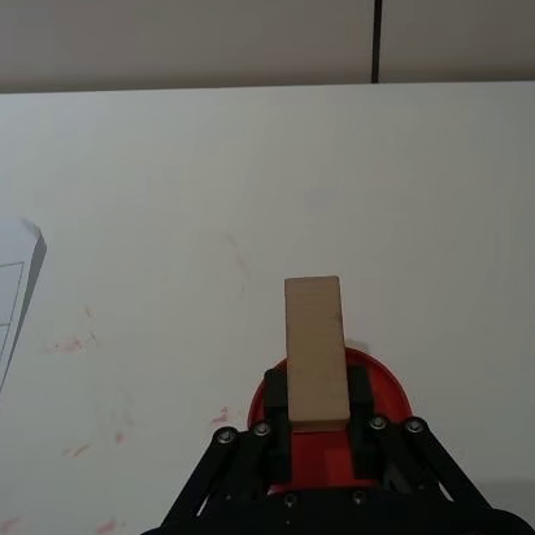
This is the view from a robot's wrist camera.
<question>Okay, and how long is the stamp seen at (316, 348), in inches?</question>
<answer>It measures roughly 1.9 in.</answer>
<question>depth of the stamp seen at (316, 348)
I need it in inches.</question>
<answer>Around 6.4 in.</answer>
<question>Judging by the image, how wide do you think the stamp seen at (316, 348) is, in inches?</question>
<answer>0.7 in, roughly.</answer>
